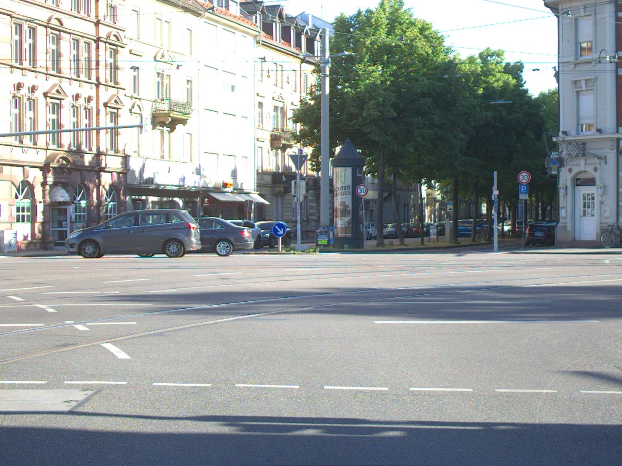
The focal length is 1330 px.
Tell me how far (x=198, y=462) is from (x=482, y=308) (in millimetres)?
11819

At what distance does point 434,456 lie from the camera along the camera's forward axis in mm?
8090

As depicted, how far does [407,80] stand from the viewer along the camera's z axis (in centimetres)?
6838

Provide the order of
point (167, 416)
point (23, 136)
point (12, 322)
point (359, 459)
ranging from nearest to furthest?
point (359, 459), point (167, 416), point (12, 322), point (23, 136)

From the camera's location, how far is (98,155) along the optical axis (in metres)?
72.4

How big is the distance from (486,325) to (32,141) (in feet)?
170

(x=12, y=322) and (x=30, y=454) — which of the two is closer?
(x=30, y=454)

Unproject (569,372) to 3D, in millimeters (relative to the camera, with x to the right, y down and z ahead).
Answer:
(2360, 1274, 12157)

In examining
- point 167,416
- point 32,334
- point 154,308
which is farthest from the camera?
point 154,308

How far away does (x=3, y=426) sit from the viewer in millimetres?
8670

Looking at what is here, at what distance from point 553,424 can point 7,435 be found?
12.3ft

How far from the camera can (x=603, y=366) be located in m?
12.7

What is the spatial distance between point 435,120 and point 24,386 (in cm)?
5878

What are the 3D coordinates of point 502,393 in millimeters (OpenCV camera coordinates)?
(1548, 1289, 10739)

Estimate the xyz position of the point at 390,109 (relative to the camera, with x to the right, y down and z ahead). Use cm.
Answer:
(395, -609, 6599)

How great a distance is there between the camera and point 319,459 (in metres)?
7.99

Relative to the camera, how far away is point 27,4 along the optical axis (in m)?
65.0

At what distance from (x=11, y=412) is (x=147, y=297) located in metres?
11.8

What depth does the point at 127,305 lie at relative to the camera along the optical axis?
19.6 metres

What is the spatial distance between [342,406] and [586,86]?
51.0 metres

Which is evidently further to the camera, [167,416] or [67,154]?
[67,154]

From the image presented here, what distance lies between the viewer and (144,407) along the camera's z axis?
9.71 m

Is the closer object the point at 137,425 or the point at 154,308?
the point at 137,425
